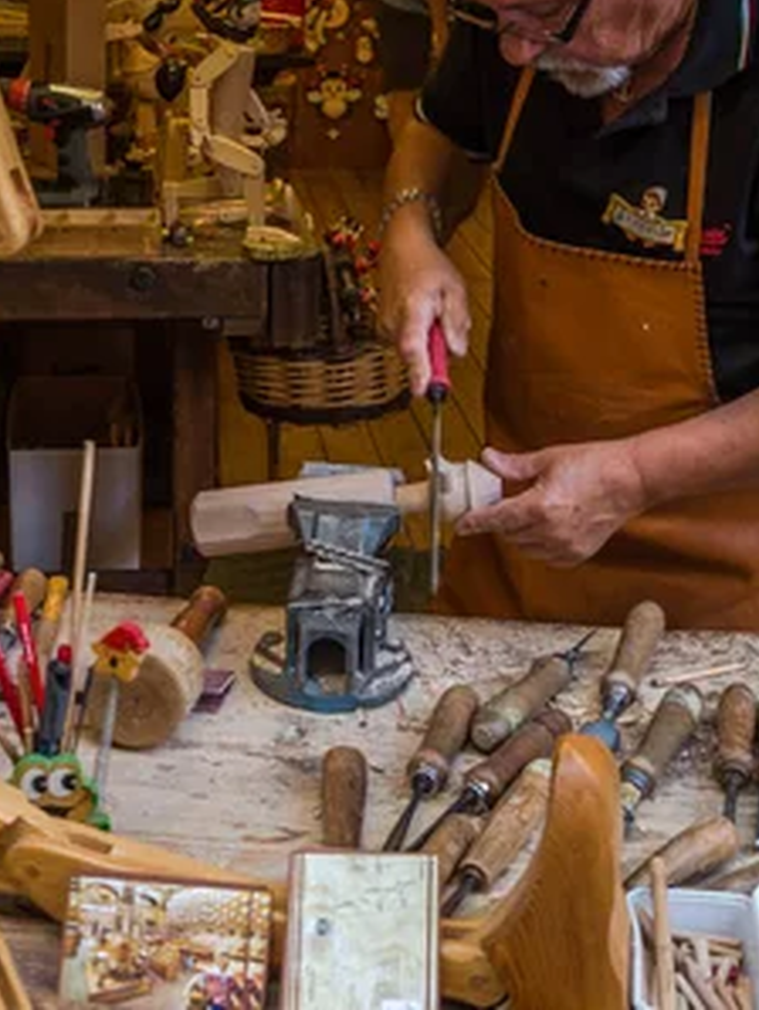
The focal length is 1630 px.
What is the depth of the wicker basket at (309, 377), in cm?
354.5
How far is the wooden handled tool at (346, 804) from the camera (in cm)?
144.1
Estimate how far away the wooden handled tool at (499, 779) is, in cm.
148.9
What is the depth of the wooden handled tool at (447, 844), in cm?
139.5
